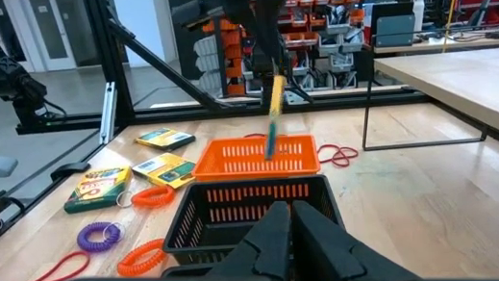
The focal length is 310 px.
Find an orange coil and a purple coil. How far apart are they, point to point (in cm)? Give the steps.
Orange coil: pixel (132, 268), depth ≈ 30.9 cm
Purple coil: pixel (93, 246), depth ≈ 34.9 cm
Offset across the image ≈ 6.0 cm
Depth offset = 34.9 - 30.9 = 4.0 cm
Straight-line distance = √(offset across the image² + depth offset²) = √(6.0² + 4.0²) = 7.2 cm
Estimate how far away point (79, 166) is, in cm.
55.4
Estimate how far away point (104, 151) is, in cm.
63.0
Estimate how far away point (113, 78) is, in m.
0.716
